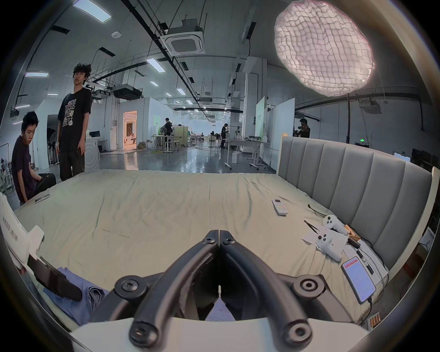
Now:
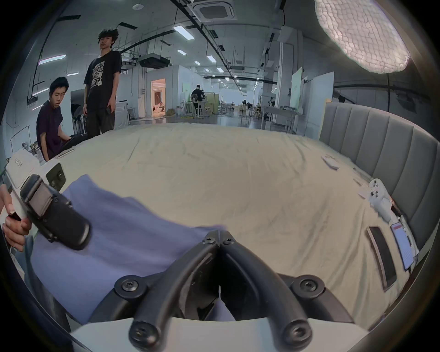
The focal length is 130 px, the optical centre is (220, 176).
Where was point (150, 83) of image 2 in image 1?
[122, 115]
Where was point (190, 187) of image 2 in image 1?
[142, 259]
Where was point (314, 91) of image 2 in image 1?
[277, 118]
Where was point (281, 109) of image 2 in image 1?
[246, 140]
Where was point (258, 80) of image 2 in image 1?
[226, 110]
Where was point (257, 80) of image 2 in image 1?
[225, 110]
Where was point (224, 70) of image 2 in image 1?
[193, 102]
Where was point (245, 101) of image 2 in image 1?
[213, 132]
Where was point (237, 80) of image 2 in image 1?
[206, 111]
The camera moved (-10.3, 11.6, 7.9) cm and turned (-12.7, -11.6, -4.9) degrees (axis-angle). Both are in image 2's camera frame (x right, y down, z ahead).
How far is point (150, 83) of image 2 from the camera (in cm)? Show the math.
In image 1: (122, 115)
Lens distortion: too large to triangulate
Estimated depth ≈ 552.3 cm
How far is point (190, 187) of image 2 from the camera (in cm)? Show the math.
In image 1: (142, 259)
Lens distortion: too large to triangulate
Estimated depth ≈ 26.3 cm
